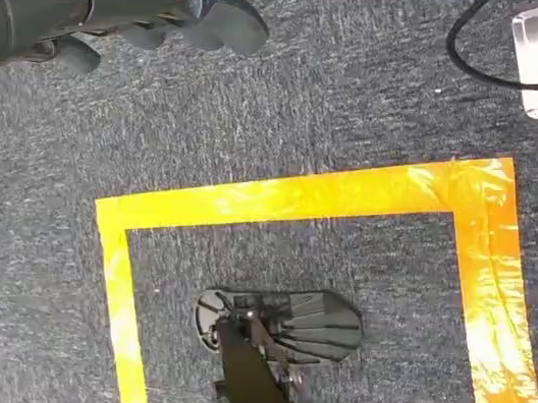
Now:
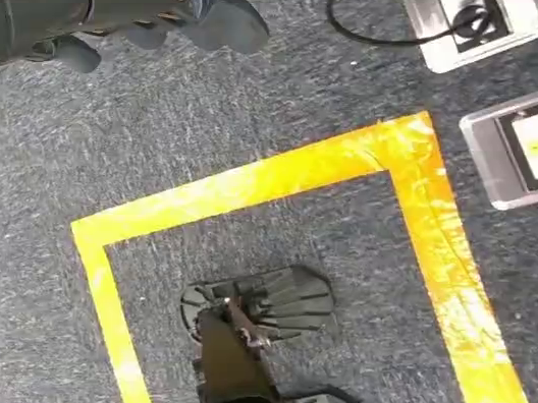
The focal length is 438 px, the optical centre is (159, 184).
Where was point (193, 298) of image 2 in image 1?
[211, 302]
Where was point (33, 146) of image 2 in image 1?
[68, 113]
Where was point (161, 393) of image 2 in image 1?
[159, 387]
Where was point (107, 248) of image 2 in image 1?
[129, 233]
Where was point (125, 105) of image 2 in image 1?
[175, 89]
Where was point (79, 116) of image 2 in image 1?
[123, 92]
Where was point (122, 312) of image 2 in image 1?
[133, 300]
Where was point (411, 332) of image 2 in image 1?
[439, 384]
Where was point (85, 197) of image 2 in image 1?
[114, 177]
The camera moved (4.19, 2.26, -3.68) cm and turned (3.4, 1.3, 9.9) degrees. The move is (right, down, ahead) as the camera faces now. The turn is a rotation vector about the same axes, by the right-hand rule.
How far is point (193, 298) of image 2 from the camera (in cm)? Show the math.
In image 1: (211, 302)
Lens distortion: small
With the camera's turn undone = (211, 302) rotated by (-3.4, -1.3, -9.9) degrees = (224, 320)
Shift in x = 224 − 193 = 31 px
Pixels from centre = 224 − 159 = 65 px
Depth = (focal length × move right − pixels from centre × move ahead) ÷ shift = (438 × 4.19 − 65 × (-3.68)) ÷ 31 = (1835.22 − (-239.2)) ÷ 31 = 2074.42 ÷ 31 = 66.9 cm
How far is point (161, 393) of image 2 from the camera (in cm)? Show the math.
In image 1: (159, 387)
Lens distortion: small
With the camera's turn undone = (159, 387) rotated by (-3.4, -1.3, -9.9) degrees = (187, 417)
Shift in x = 187 − 161 = 26 px
Pixels from centre = 187 − 159 = 28 px
Depth = (focal length × move right − pixels from centre × move ahead) ÷ shift = (438 × 4.19 − 28 × (-3.68)) ÷ 26 = (1835.22 − (-103.04)) ÷ 26 = 1938.26 ÷ 26 = 74.5 cm
